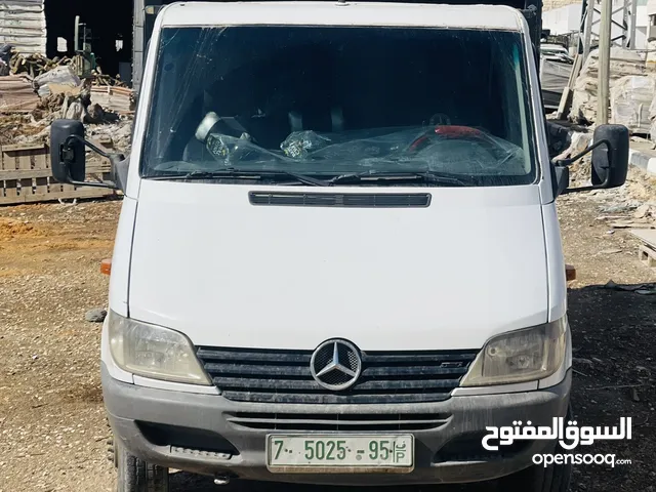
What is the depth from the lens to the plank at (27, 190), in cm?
2150.0
